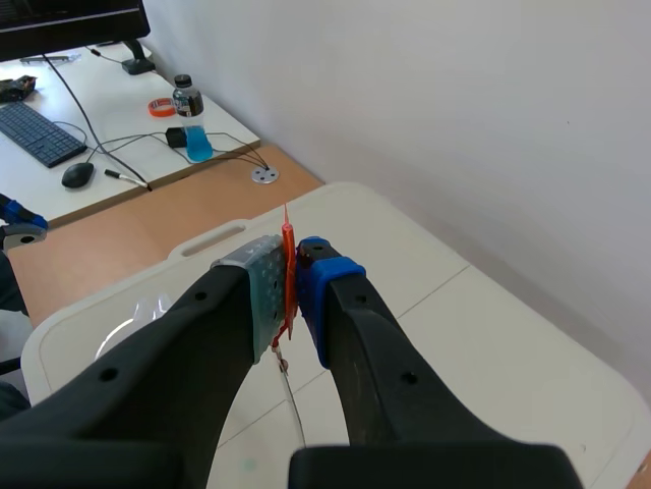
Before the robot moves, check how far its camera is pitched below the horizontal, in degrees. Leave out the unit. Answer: 47
